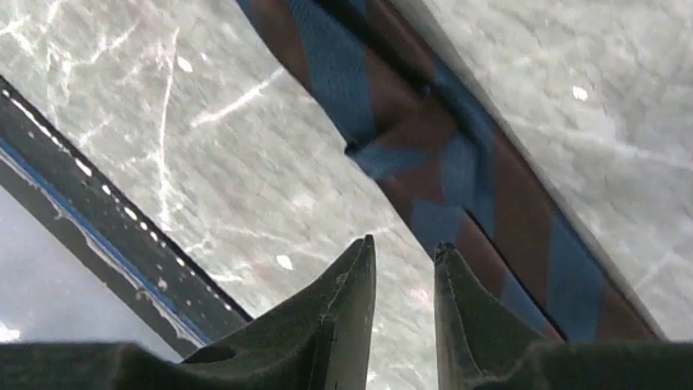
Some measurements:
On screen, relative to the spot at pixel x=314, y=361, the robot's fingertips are higher.
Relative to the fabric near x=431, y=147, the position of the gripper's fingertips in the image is lower.
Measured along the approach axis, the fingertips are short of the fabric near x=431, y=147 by 4.5 centimeters.
